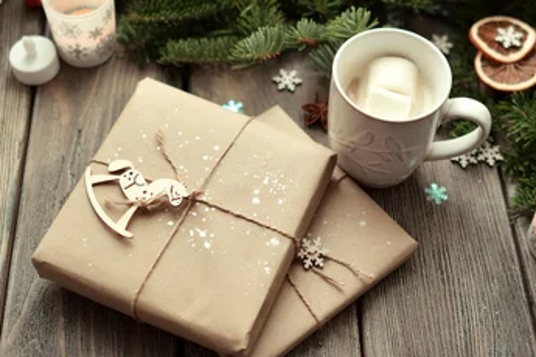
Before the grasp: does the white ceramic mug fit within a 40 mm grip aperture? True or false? False
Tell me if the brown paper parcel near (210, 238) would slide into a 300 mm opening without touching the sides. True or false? True
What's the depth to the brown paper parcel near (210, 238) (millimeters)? 896
